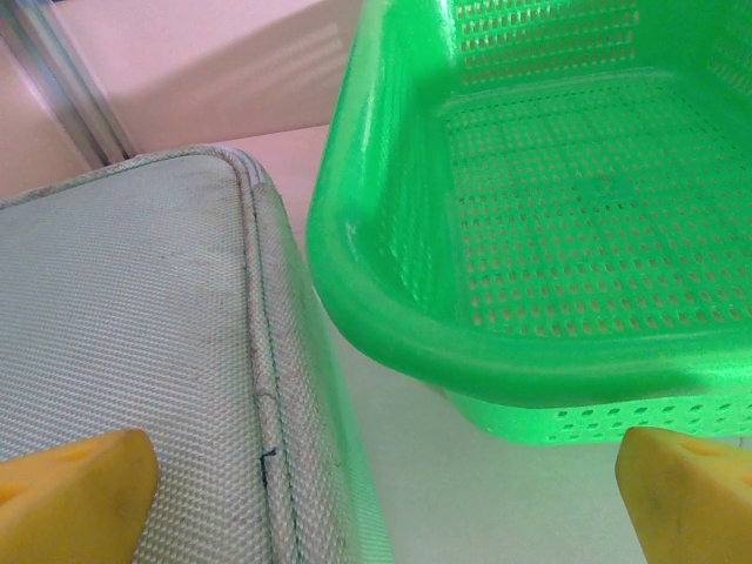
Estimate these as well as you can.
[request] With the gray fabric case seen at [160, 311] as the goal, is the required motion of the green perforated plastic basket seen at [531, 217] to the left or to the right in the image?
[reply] left
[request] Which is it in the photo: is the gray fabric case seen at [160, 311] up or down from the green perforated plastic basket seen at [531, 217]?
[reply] down
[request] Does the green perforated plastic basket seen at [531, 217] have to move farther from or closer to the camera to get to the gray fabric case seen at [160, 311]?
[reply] closer
